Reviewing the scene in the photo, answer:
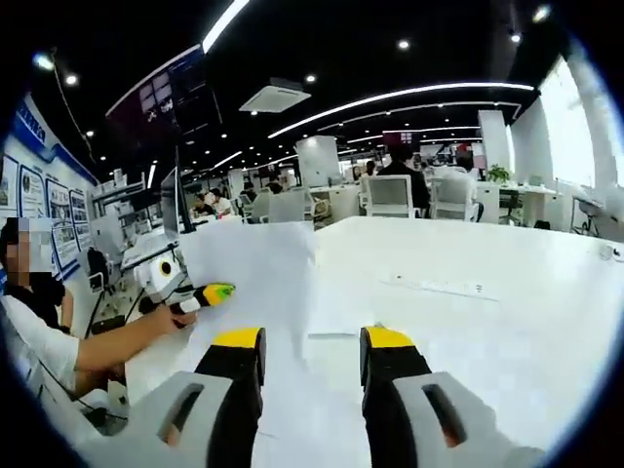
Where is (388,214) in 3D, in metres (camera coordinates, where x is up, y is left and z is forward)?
(0.224, -0.747, 1.913)

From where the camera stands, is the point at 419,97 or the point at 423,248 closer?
the point at 423,248

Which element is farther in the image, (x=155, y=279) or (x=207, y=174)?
(x=207, y=174)

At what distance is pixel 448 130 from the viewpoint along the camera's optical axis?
4757 mm

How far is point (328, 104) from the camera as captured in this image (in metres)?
4.04

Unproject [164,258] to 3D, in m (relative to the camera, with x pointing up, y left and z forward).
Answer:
(-0.039, 0.263, 0.294)

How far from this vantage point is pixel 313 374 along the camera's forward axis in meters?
0.24

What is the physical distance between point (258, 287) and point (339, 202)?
3547 mm

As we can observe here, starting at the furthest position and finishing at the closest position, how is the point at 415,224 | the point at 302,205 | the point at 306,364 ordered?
the point at 302,205, the point at 415,224, the point at 306,364

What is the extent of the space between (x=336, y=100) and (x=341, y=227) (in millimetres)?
4265

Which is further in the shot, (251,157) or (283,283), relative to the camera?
(251,157)

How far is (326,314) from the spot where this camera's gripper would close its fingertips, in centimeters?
26.0

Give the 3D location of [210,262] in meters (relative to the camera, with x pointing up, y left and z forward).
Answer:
(-0.041, 0.160, 0.291)

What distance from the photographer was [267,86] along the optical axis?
90.22 inches

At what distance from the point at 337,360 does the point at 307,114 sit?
203.01 inches

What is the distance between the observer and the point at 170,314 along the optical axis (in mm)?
298

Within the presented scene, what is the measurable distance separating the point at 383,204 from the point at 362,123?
4.91 meters

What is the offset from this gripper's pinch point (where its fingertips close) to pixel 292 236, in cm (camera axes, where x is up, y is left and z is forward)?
(5.6, 3.8, 14.0)

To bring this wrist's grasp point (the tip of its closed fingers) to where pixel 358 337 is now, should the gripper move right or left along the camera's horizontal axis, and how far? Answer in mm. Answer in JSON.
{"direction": "right", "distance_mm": 62}

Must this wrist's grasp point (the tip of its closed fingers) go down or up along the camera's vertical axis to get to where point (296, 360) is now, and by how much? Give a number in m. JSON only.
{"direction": "down", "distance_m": 0.129}

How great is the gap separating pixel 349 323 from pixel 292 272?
15.0cm

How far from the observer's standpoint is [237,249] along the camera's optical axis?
28.6 centimetres

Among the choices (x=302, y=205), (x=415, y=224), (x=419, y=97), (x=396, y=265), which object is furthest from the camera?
(x=419, y=97)

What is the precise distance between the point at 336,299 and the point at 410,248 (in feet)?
1.11

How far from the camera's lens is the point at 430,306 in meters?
0.32

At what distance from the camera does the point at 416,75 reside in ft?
8.87

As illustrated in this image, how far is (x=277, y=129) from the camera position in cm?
501.1
